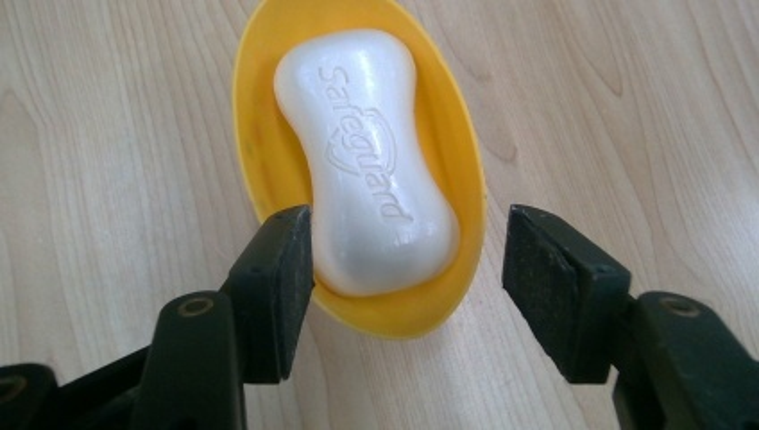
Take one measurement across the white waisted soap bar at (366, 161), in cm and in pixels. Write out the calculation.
Physical size ≈ 9.1 cm
Edges: (337, 33), (396, 289)
Apparent size = √((396 − 337)² + (289 − 33)²) = 263 px
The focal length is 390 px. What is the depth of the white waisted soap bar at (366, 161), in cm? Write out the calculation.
Depth = focal length × physical size / apparent size = 390 × 9.1 / 263 = 13.5 cm
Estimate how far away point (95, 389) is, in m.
0.061
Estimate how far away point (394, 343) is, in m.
0.169
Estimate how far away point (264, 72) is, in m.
0.143
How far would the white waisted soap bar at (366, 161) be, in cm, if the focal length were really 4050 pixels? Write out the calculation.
Depth = focal length × physical size / apparent size = 4050 × 9.1 / 263 = 140.1 cm
